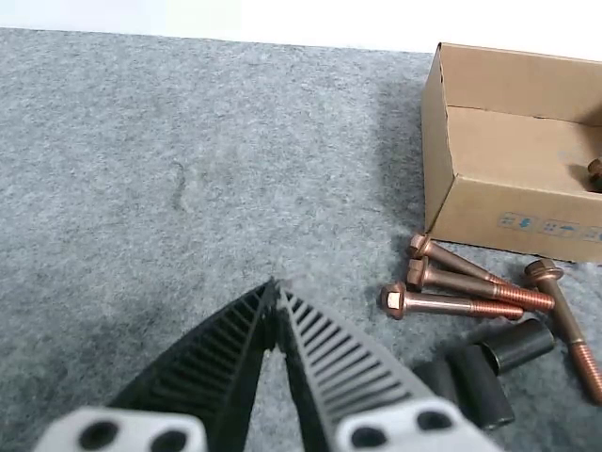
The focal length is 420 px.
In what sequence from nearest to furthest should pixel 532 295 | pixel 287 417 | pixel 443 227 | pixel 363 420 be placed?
pixel 363 420 → pixel 287 417 → pixel 532 295 → pixel 443 227

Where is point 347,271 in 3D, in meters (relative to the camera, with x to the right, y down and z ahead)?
(0.027, 0.024, 0.242)

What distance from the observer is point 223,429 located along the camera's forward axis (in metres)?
0.078

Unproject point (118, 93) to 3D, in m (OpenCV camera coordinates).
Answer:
(-0.147, -0.110, 0.346)

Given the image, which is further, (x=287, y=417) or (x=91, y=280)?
(x=91, y=280)

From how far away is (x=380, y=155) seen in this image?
0.308 meters

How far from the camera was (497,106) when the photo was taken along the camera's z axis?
33.9cm

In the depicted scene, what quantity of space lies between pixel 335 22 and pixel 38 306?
13.14 inches

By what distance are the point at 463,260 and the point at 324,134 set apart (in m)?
0.143

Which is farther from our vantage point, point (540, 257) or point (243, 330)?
point (540, 257)

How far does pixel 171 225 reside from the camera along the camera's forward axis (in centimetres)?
25.9

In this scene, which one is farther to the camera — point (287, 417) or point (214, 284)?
point (214, 284)

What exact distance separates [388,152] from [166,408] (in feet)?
0.869

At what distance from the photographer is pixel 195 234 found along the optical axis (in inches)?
10.04

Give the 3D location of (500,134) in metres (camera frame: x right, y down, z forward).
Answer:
(0.153, -0.072, 0.326)

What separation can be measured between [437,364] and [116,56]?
14.46 inches

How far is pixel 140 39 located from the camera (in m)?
0.405

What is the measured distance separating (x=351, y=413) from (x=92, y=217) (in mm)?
232

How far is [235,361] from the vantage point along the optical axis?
9.6 centimetres

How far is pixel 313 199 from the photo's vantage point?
0.278 metres

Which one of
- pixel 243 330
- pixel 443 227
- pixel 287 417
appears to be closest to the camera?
pixel 243 330

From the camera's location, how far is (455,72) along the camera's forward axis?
322mm

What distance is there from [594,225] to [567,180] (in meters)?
0.082
